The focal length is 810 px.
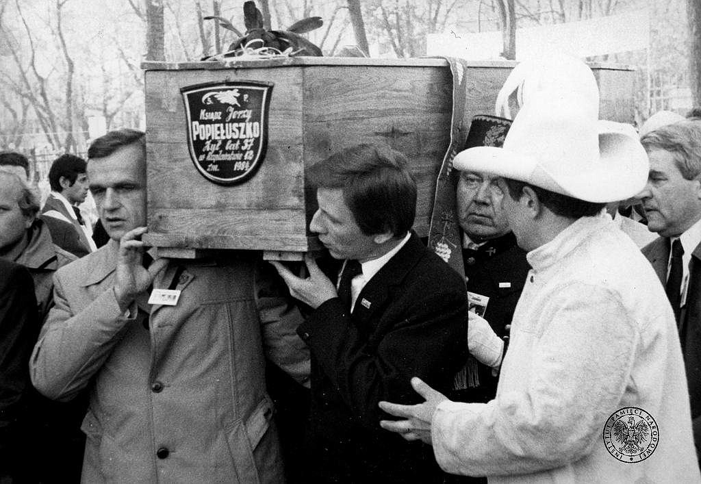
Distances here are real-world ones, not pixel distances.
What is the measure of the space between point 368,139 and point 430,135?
0.36 meters

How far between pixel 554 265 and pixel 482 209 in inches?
43.2

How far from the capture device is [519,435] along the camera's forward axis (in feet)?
5.92

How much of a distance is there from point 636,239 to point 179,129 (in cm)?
259

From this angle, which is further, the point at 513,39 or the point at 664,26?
the point at 664,26

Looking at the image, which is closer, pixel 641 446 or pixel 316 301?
pixel 641 446

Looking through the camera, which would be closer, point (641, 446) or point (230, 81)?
point (641, 446)

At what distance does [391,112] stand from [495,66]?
679 mm

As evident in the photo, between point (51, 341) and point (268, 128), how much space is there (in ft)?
3.57

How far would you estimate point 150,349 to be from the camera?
2.92 metres

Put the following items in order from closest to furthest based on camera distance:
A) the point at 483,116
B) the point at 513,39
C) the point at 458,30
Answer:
1. the point at 483,116
2. the point at 513,39
3. the point at 458,30

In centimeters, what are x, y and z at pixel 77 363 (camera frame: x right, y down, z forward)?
(-93, 42, 278)

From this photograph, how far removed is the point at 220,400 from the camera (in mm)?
2857

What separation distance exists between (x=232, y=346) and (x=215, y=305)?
0.51ft

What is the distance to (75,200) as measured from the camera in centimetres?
834

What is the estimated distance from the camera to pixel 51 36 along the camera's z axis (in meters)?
11.5

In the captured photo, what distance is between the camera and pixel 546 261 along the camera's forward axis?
6.37ft

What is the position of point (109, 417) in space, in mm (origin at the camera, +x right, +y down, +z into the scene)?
(-850, 617, 2869)

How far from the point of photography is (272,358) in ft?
10.1

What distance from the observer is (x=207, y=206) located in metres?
2.72

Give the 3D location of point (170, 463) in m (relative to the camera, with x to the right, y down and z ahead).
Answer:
(-0.62, 0.76, 2.81)

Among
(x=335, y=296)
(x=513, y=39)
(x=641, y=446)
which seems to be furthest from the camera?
(x=513, y=39)

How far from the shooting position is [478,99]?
3154 mm
